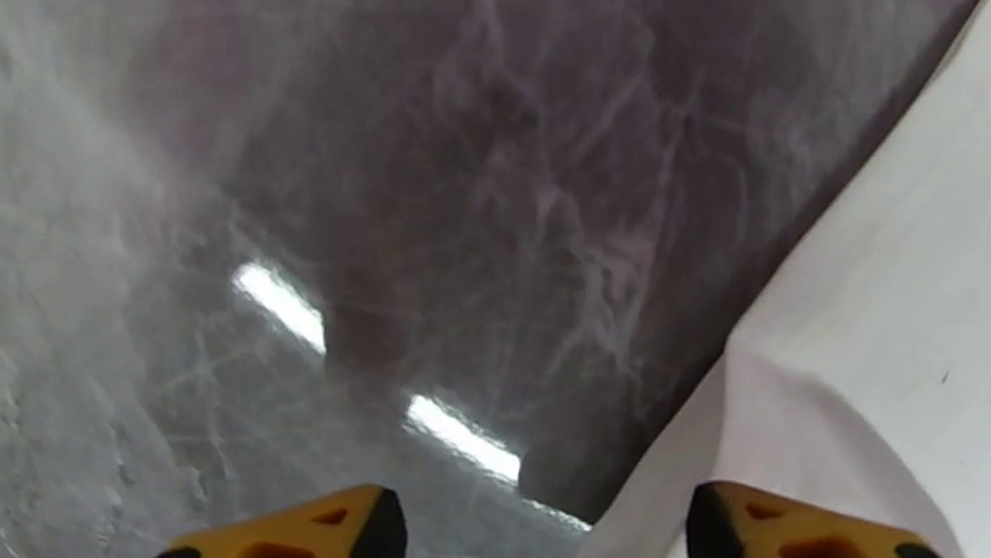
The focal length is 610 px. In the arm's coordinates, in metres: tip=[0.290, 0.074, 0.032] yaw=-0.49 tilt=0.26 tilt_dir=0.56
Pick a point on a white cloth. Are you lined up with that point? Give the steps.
White cloth: at (951, 325)
Going straight down, the gripper lands at: (540, 420)
Offset right in the image ≈ 0.101 m
Offset up in the image ≈ 0.013 m
Image right, in the arm's axes = (cos(yaw), sin(yaw)) = (cos(-0.49), sin(-0.49)) = (0.882, -0.471)
Image up, in the arm's axes = (-sin(yaw), cos(yaw)) = (0.471, 0.882)
Move = offset right × image right + offset up × image up = 0.101 × (0.882, -0.471) + 0.013 × (0.471, 0.882) = (0.095, -0.036) m
Goal = tip + move = (0.290, 0.074) + (0.095, -0.036) = (0.385, 0.038) m
Distance to move = √(0.095² + (-0.036)²) = 0.102 m
Lined up (within 0.02 m)? 0.102 ≥ 0.02, so no
